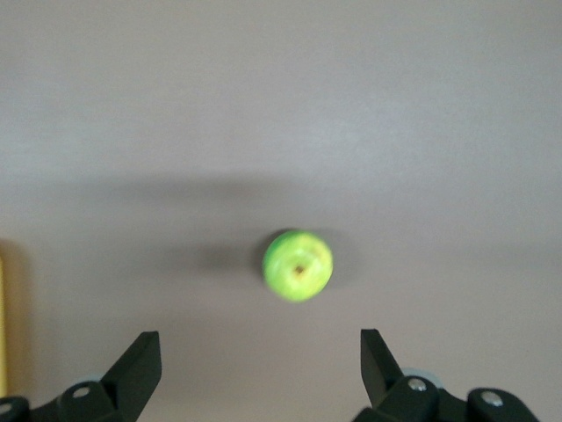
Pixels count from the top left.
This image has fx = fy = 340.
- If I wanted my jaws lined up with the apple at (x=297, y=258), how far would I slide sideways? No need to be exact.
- Close to 3 cm right.
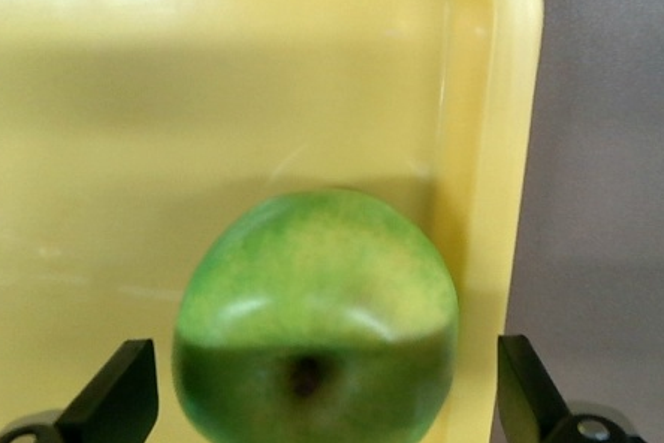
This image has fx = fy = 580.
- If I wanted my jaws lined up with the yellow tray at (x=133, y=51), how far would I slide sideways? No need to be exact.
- Close to 7 cm left.
